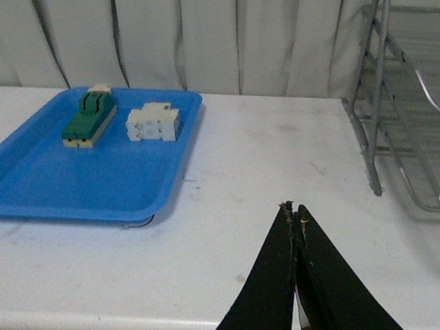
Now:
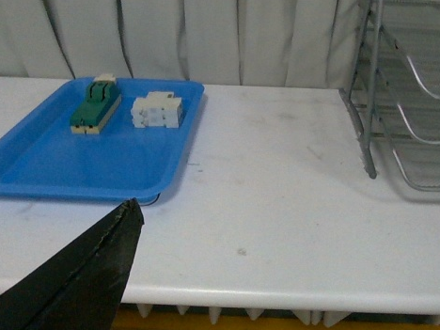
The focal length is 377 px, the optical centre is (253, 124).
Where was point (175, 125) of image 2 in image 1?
[171, 138]
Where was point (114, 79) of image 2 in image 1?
[109, 89]
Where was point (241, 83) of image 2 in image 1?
[240, 92]
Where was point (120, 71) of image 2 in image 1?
[116, 81]
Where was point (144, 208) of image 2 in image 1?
[137, 229]
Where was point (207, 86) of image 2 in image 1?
[205, 96]
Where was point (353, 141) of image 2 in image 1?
[356, 155]
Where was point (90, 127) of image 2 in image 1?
[83, 140]
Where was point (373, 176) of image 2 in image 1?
[379, 193]
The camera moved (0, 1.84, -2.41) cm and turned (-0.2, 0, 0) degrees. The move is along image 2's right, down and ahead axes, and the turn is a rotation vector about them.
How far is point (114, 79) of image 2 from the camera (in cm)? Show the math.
In image 1: (109, 89)
Lens distortion: small
Corrected for the turn = (109, 89) rotated by (0.2, 0, 0) degrees = (109, 88)
Shift in y = 88 - 79 = 9 px, too small to triangulate
Depth ≈ 68.6 cm
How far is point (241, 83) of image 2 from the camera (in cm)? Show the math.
In image 1: (240, 92)
Lens distortion: small
Corrected for the turn = (240, 92) rotated by (0.2, 0, 0) degrees = (240, 91)
Shift in y = 91 - 83 = 8 px, too small to triangulate
Depth ≈ 77.0 cm
